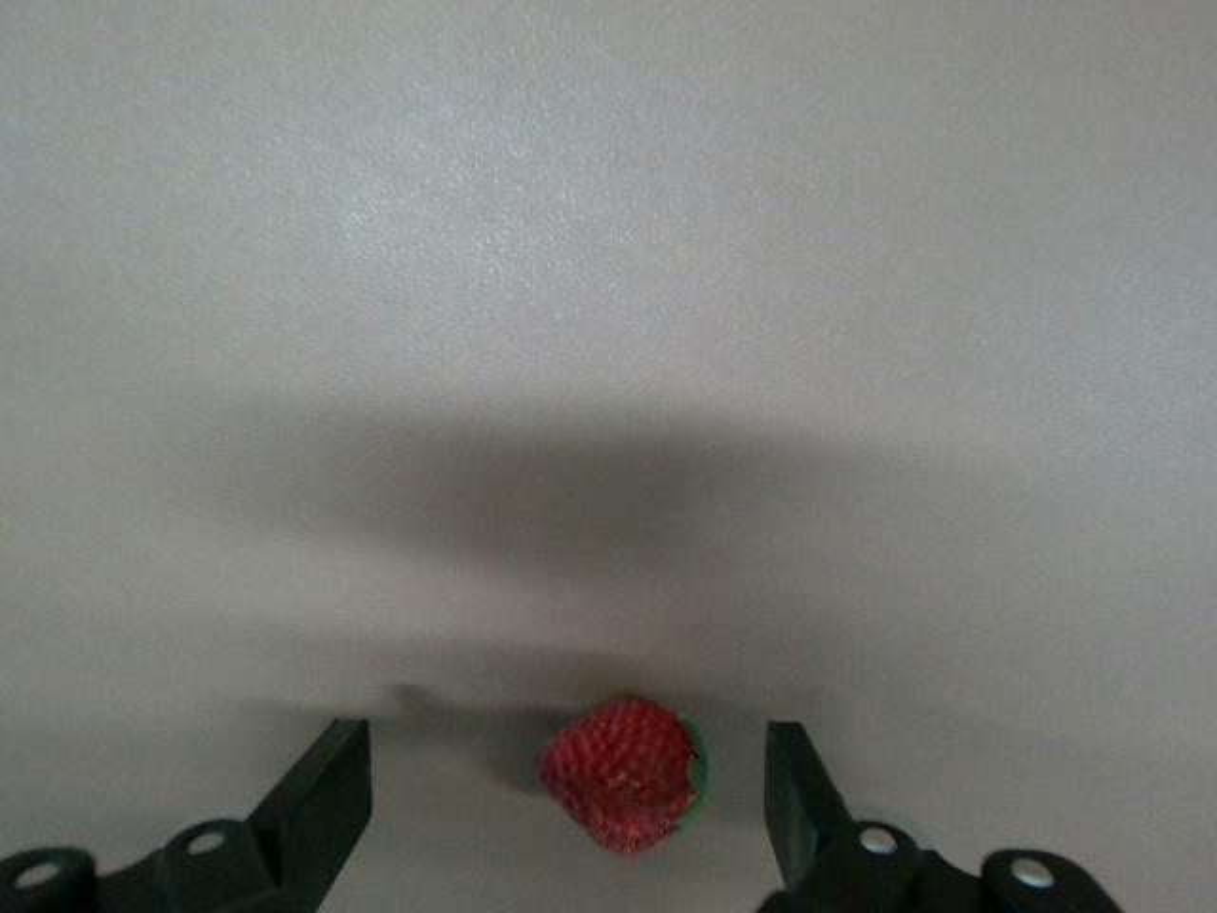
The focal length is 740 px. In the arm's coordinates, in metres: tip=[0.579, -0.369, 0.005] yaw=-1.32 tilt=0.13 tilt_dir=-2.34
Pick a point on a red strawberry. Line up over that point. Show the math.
Red strawberry: pixel (622, 769)
Spot straight below the gripper: (568, 743)
Offset right in the image: about 0.012 m
Offset up in the image: about -0.001 m
Image right, in the arm's axes = (cos(yaw), sin(yaw)) = (cos(-1.32), sin(-1.32)) = (0.248, -0.969)
Image up, in the arm's axes = (-sin(yaw), cos(yaw)) = (0.969, 0.248)
Move = offset right * image right + offset up * image up = 0.012 * (0.248, -0.969) + (-0.001) * (0.969, 0.248) = (0.002, -0.012) m
Goal = tip + move = (0.579, -0.369) + (0.002, -0.012) = (0.581, -0.381) m
Length of the move = sqrt(0.002^2 + (-0.012)^2) = 0.012 m
Already lined up (within 0.02 m)? 0.012 < 0.02, so yes
